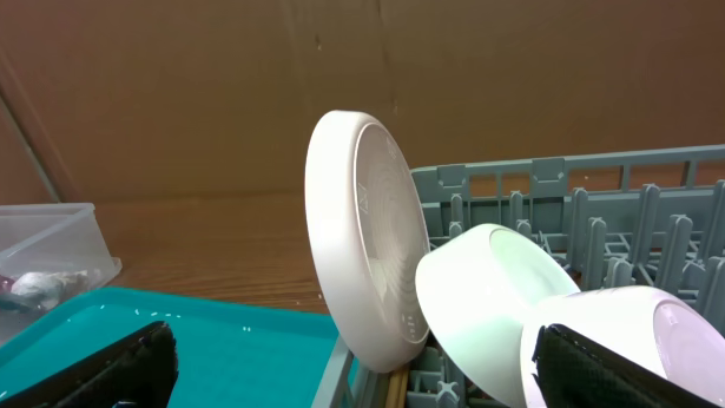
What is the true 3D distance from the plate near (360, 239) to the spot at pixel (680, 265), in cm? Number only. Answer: 26.1
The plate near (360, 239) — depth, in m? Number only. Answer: 0.196
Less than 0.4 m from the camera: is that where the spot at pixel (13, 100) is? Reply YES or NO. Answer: NO
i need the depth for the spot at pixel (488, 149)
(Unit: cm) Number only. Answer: 58.5
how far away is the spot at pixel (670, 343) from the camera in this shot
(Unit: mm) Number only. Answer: 152
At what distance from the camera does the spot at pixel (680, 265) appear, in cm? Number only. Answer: 29.0
